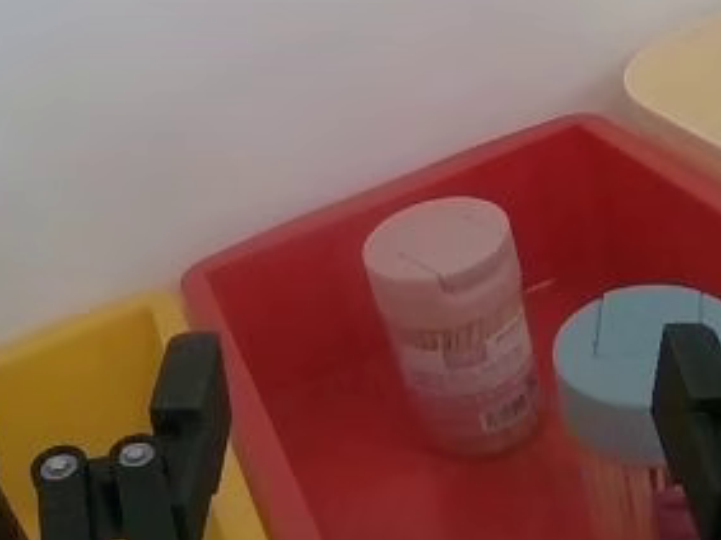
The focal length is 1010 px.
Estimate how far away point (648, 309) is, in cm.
26.9
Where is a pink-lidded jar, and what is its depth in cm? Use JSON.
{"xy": [442, 261], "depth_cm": 31.6}
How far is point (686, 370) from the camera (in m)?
0.164
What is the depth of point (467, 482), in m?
0.344
